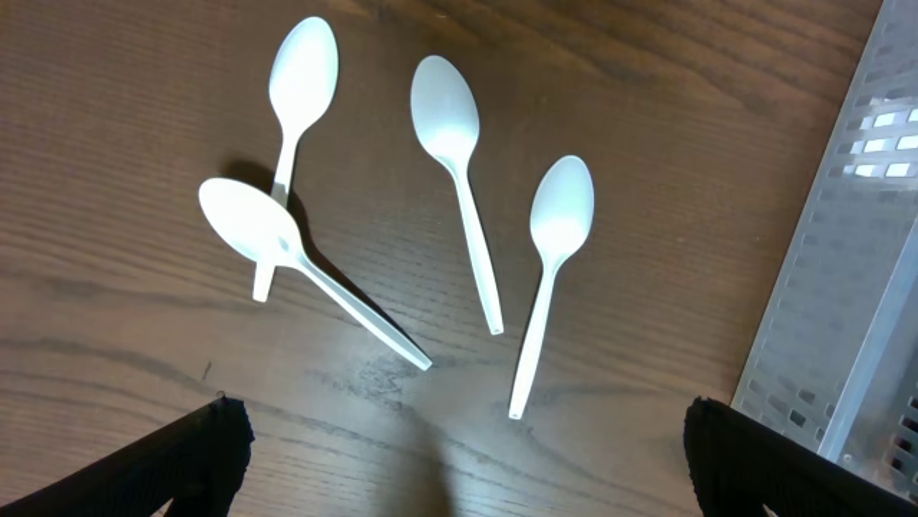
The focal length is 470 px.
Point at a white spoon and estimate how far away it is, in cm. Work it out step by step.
Position in the image: (445, 112)
Opposite edges: (433, 57), (483, 310)
Apparent span = sqrt((483 - 433)**2 + (310 - 57)**2) = 258 px
Physical span ~ 15.2 cm
Depth = focal length * physical span / apparent span = 470 * 15.2 / 258 = 27.7 cm
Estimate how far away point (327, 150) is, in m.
0.273
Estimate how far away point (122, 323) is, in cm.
28.9
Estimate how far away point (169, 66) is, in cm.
26.4
